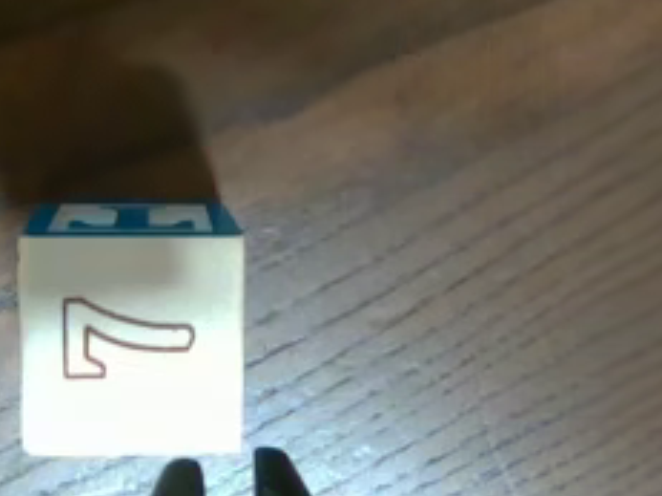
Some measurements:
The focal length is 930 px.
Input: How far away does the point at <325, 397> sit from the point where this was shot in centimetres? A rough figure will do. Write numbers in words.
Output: sixteen centimetres
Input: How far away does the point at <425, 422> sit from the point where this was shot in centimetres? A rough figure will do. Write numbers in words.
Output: seventeen centimetres
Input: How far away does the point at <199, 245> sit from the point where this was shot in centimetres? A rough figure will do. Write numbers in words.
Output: twelve centimetres
